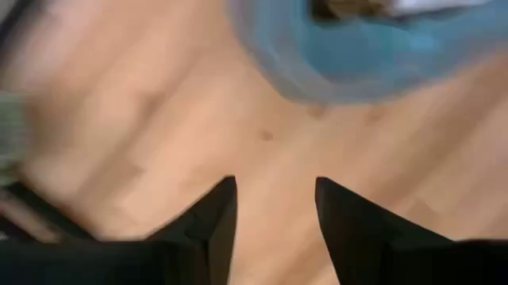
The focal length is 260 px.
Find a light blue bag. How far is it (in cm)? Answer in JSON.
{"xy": [359, 60], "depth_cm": 32.9}
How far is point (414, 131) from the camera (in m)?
0.345
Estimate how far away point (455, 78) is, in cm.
33.4
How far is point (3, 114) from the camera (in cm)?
28.2
